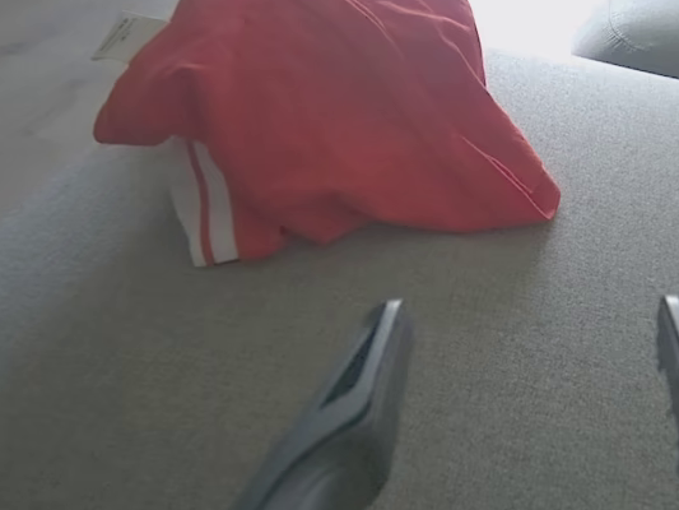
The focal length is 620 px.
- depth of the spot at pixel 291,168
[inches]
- Maybe 10.0in.
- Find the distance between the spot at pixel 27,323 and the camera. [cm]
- 25.6cm, roughly.
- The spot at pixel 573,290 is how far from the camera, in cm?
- Its depth is about 24.2cm.
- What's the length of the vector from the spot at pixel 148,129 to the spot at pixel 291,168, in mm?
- roughly 53mm
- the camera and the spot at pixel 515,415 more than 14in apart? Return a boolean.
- False
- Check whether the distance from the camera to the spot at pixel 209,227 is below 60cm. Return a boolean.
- True
